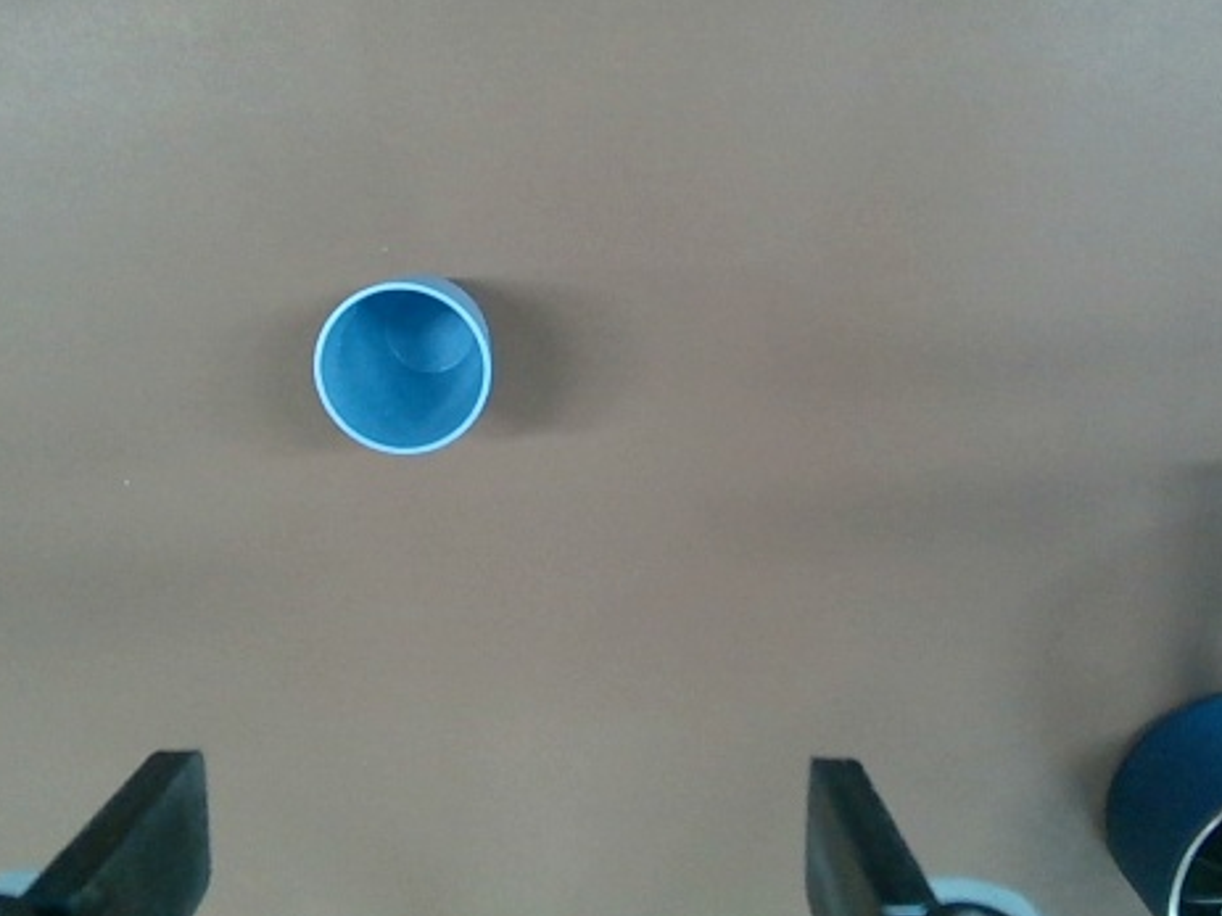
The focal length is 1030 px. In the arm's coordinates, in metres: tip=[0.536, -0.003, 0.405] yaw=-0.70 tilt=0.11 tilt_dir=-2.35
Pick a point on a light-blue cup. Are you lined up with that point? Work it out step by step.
Light-blue cup: at (405, 365)
Where the gripper would land: (563, 353)
Offset right in the picture ≈ -0.087 m
Offset up in the picture ≈ -0.005 m
Picture right, in the arm's axes = (cos(yaw), sin(yaw)) = (cos(-0.70), sin(-0.70)) = (0.765, -0.644)
Picture up, in the arm's axes = (-sin(yaw), cos(yaw)) = (0.644, 0.765)
Move = offset right · picture right + offset up · picture up = -0.087 · (0.765, -0.644) + (-0.005) · (0.644, 0.765) = (-0.070, 0.052) m
Target = tip + move = (0.536, -0.003) + (-0.070, 0.052) = (0.466, 0.049) m
Distance to move = √((-0.070)² + 0.052²) = 0.087 m
Lined up (within 0.02 m)? 0.087 ≥ 0.02, so no
